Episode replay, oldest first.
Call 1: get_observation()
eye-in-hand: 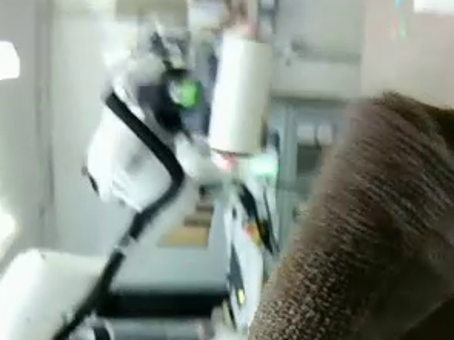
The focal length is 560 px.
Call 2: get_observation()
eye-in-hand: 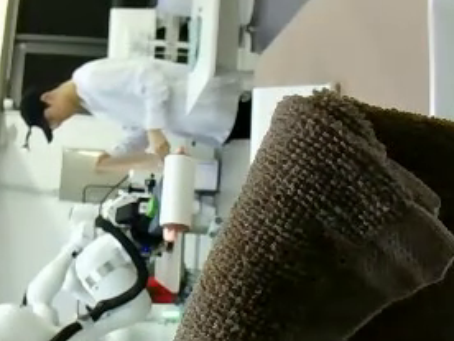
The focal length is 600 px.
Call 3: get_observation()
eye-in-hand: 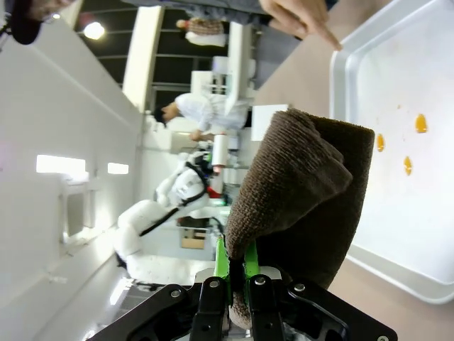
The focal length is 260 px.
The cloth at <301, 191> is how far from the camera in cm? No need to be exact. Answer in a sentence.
The z-distance from the camera to the cloth at <301, 191> is 13 cm.
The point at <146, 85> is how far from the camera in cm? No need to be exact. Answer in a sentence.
In camera coordinates, the point at <146, 85> has a depth of 556 cm.
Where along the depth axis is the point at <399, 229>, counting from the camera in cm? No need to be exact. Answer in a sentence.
The distance between the lens and the point at <399, 229> is 28 cm.
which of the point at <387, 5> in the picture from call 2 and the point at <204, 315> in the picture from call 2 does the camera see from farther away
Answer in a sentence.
Of the point at <387, 5> in the picture from call 2 and the point at <204, 315> in the picture from call 2, the one farther from the camera is the point at <387, 5> in the picture from call 2.
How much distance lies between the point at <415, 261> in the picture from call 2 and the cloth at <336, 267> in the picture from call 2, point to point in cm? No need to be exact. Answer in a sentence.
A string stretched from the point at <415, 261> in the picture from call 2 to the cloth at <336, 267> in the picture from call 2 would measure 2 cm.
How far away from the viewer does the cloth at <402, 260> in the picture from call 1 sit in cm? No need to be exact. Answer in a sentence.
The camera is separated from the cloth at <402, 260> in the picture from call 1 by 13 cm.
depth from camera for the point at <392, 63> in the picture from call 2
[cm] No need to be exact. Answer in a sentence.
From the lens, the point at <392, 63> in the picture from call 2 is about 59 cm away.
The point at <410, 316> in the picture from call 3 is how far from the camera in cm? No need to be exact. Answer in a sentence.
Seen from the camera, the point at <410, 316> in the picture from call 3 lies at a depth of 22 cm.
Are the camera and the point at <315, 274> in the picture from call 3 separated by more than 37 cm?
nope
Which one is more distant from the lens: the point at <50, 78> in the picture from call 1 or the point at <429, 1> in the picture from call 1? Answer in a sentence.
Comparing the point at <50, 78> in the picture from call 1 with the point at <429, 1> in the picture from call 1, the object at greater depth is the point at <50, 78> in the picture from call 1.
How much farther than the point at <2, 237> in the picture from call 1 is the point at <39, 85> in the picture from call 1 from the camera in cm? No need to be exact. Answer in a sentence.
The difference in camera distance, the point at <39, 85> in the picture from call 1 minus the point at <2, 237> in the picture from call 1, is 112 cm.
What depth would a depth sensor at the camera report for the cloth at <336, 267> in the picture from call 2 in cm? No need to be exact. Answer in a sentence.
The camera sees the cloth at <336, 267> in the picture from call 2 at a depth of 13 cm.
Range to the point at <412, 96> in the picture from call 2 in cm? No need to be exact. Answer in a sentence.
The point at <412, 96> in the picture from call 2 has a depth from the camera of 55 cm.
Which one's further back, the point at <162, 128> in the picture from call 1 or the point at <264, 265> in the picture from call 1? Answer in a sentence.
Seen from the camera, of the point at <162, 128> in the picture from call 1 and the point at <264, 265> in the picture from call 1 the further one is the point at <264, 265> in the picture from call 1.
